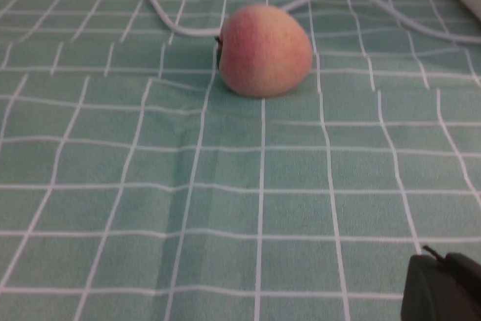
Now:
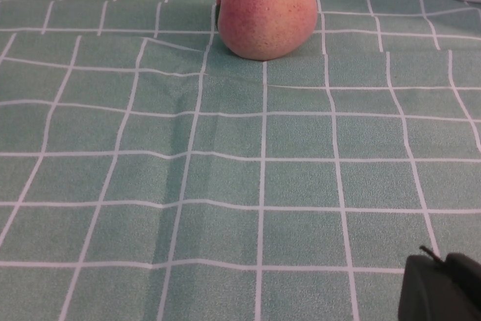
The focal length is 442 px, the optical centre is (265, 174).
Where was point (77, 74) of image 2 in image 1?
[86, 112]
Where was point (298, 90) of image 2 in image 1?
[294, 126]
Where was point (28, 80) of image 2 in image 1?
[39, 117]
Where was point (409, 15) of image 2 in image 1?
[400, 55]
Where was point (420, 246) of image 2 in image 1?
hidden
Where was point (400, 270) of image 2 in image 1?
[393, 296]
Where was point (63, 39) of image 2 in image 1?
[72, 79]
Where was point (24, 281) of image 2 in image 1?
[33, 307]
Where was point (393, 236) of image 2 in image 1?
[385, 264]
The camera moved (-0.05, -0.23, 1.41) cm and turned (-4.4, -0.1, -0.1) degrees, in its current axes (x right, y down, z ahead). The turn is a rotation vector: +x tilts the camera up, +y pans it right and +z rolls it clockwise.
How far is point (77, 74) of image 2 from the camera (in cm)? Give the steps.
In image 1: (86, 112)
Lens distortion: small
Without the rotation = (86, 112) rotated by (4.4, 0.1, 0.1) degrees = (85, 77)
Disparity in x = 85 - 77 = 8 px, too small to triangulate
Depth by eye ~ 31.0 cm
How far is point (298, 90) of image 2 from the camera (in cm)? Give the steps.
In image 1: (294, 126)
Lens distortion: small
Without the rotation = (294, 126) rotated by (4.4, 0.1, 0.1) degrees = (295, 91)
Disparity in x = 295 - 298 = -3 px, too small to triangulate
Depth by eye ~ 31.7 cm
